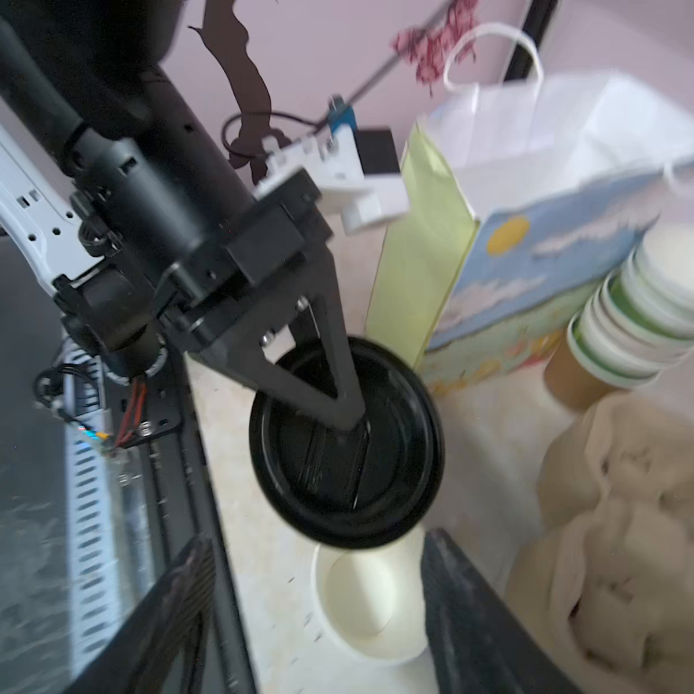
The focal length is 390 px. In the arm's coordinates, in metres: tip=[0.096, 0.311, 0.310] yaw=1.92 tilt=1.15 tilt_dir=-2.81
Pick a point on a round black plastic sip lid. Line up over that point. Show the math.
Round black plastic sip lid: pixel (353, 485)
Going straight down, the gripper lands at: (300, 636)
Error right in the picture ≈ 0.021 m
Error up in the picture ≈ 0.041 m
Picture right, in the arm's axes = (cos(yaw), sin(yaw)) = (cos(1.92), sin(1.92)) = (-0.342, 0.940)
Picture up, in the arm's axes = (-sin(yaw), cos(yaw)) = (-0.940, -0.342)
Move = error right × picture right + error up × picture up = 0.021 × (-0.342, 0.940) + 0.041 × (-0.940, -0.342) = (-0.046, 0.006) m
Goal = tip + move = (0.096, 0.311) + (-0.046, 0.006) = (0.050, 0.317) m
Distance to move = √((-0.046)² + 0.006²) = 0.046 m
Already lined up (within 0.02 m)? 0.046 ≥ 0.02, so no
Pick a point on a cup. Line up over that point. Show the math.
Cup: pixel (368, 589)
Going straight down, the gripper lands at: (300, 636)
Error right in the picture ≈ 0.061 m
Error up in the picture ≈ 0.032 m
Picture right, in the arm's axes = (cos(yaw), sin(yaw)) = (cos(1.92), sin(1.92)) = (-0.342, 0.940)
Picture up, in the arm's axes = (-sin(yaw), cos(yaw)) = (-0.940, -0.342)
Move = error right × picture right + error up × picture up = 0.061 × (-0.342, 0.940) + 0.032 × (-0.940, -0.342) = (-0.051, 0.046) m
Goal = tip + move = (0.096, 0.311) + (-0.051, 0.046) = (0.045, 0.357) m
Distance to move = √((-0.051)² + 0.046²) = 0.069 m
Already lined up (within 0.02 m)? 0.069 ≥ 0.02, so no
